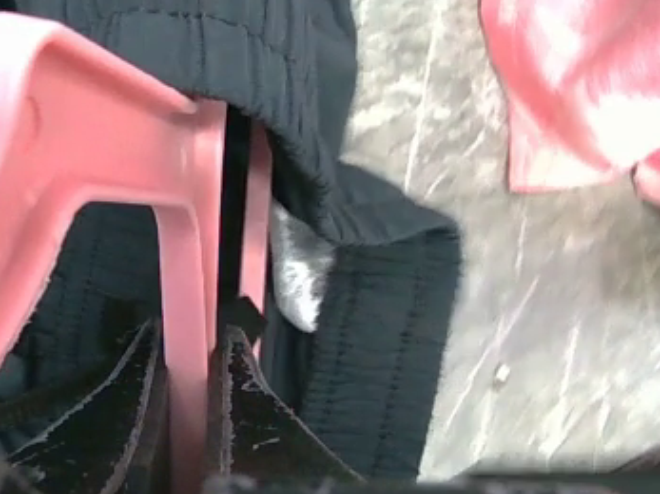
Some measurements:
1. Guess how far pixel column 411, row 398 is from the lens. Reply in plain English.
The depth is 229 millimetres.
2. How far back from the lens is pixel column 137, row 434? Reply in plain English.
It's roughly 86 millimetres from the lens.
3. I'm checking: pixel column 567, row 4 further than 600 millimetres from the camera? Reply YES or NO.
NO.
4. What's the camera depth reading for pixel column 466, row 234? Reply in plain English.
Roughly 367 millimetres.
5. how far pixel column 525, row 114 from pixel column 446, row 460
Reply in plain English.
About 169 millimetres, straight-line.
